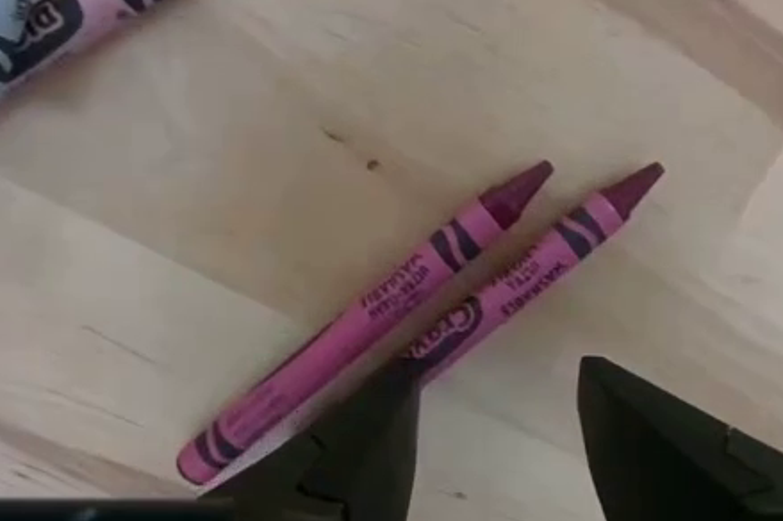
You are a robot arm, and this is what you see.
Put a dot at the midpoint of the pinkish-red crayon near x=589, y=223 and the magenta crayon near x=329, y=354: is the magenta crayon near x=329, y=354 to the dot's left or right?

Left.

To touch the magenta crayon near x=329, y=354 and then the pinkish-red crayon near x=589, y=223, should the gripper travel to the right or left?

Right.

